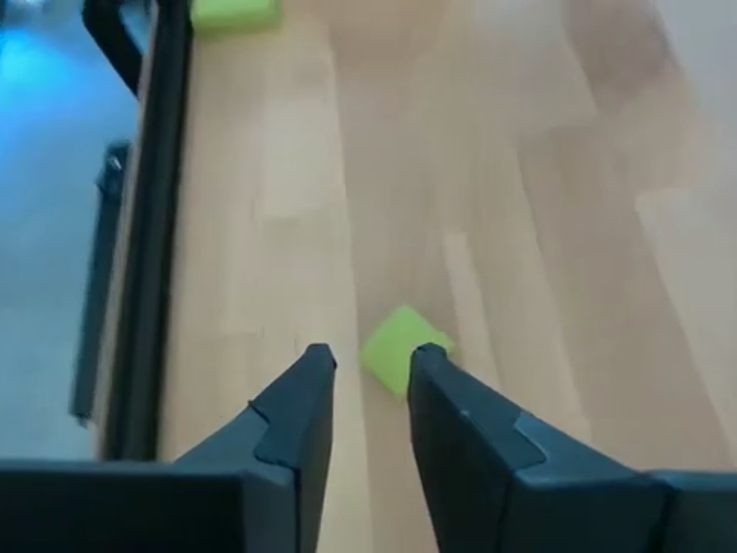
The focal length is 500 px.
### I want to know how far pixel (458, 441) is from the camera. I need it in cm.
7.4

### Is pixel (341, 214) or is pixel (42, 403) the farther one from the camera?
pixel (42, 403)

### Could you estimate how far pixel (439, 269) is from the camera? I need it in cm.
25.7

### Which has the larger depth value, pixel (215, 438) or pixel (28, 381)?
pixel (28, 381)

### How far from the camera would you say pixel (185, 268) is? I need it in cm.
27.6

